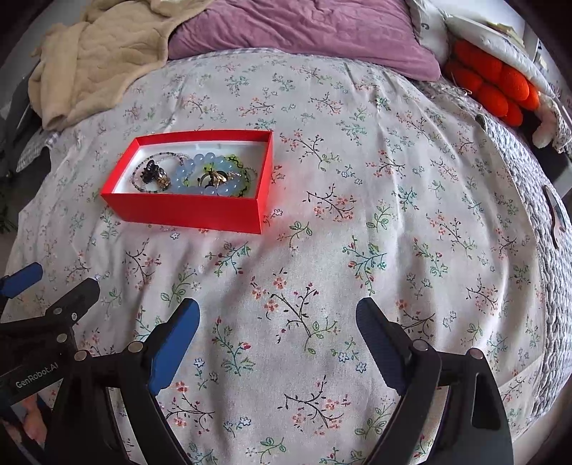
**Which is farther from the spot the photo was taken from, the point at (287, 272) or the point at (269, 84)?**
the point at (269, 84)

**Which is at a greater distance from the camera, the point at (214, 209) or the point at (447, 140)?**
the point at (447, 140)

**For this image, is the point at (376, 206) less than 34 cm away from the camera? Reply YES or NO.**
YES

**As seen in the photo, which lies farther from the camera: the point at (126, 101) or the point at (242, 300)?**
the point at (126, 101)

